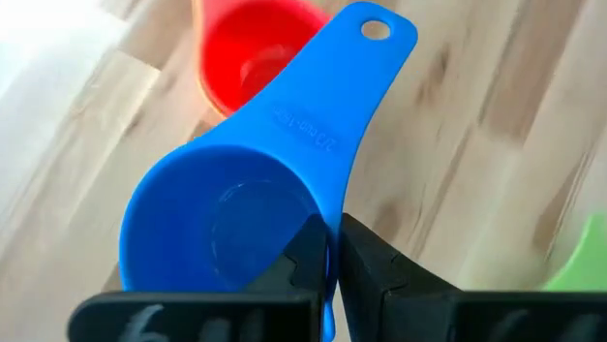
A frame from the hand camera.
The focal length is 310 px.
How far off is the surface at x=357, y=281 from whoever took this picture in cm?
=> 7.5 cm
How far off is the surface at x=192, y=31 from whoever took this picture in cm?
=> 23.7 cm
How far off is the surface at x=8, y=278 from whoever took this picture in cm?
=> 21.0 cm
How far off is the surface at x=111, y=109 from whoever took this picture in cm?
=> 22.7 cm
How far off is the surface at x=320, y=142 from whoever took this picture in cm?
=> 10.2 cm
